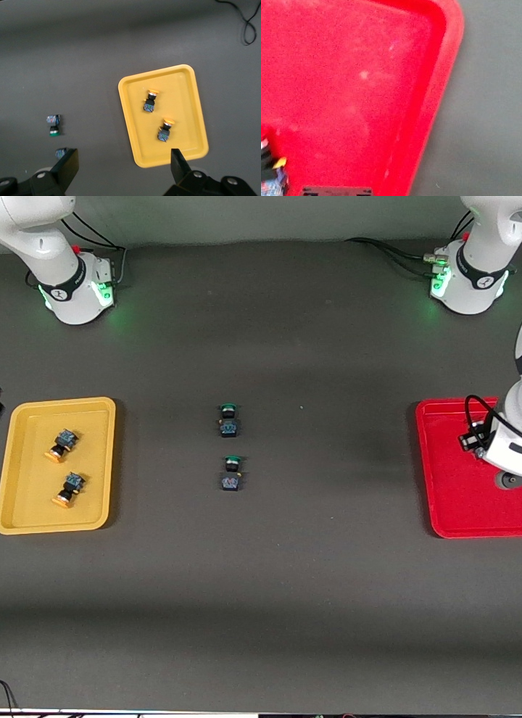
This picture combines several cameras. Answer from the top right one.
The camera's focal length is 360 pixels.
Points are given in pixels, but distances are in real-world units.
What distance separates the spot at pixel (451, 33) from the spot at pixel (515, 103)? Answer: Estimated: 9.9cm.
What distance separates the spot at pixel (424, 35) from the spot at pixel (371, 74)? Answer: Estimated: 6.3cm.
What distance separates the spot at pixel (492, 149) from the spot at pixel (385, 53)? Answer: Estimated: 14.6cm.
